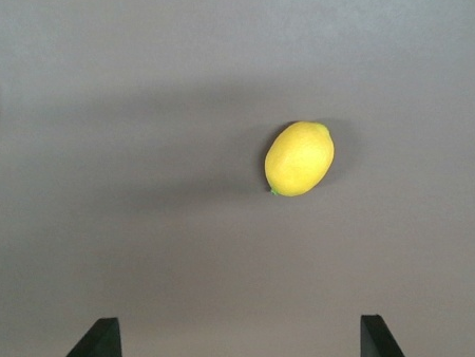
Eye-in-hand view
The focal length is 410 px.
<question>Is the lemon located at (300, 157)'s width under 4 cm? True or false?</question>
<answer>False.</answer>
